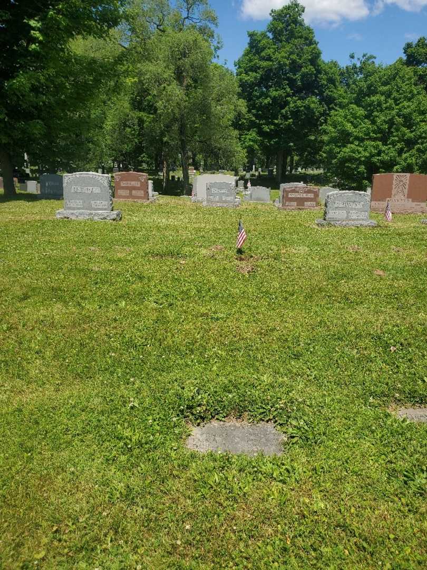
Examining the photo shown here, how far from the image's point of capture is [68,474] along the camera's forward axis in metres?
4.13

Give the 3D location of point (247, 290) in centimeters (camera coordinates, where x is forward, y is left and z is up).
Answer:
(902, -74, -12)

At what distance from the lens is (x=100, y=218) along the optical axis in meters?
15.9

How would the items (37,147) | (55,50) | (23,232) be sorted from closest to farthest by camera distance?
(23,232), (55,50), (37,147)

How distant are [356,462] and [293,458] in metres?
0.64

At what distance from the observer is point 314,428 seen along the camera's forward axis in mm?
4844

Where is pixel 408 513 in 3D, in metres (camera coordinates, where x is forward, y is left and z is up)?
(3.76, -1.76, -2.06)

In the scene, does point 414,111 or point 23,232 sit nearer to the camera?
point 23,232

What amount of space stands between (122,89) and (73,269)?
18754 millimetres

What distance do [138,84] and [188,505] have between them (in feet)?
126

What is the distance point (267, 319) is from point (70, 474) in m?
4.42

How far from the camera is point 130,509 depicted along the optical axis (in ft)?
12.5

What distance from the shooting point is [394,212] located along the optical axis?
21.9 metres

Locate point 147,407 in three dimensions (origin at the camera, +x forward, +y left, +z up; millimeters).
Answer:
(5148, 817, -1507)

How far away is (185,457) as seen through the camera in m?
4.41

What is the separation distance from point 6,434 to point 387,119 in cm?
3519

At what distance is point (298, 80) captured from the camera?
4519cm

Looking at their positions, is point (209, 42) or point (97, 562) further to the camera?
point (209, 42)

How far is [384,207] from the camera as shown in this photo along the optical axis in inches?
864

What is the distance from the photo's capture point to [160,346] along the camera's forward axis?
21.7 feet

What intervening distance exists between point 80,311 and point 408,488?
5.90m

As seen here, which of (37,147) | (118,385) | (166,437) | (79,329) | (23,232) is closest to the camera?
(166,437)

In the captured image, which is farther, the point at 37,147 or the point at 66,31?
the point at 37,147
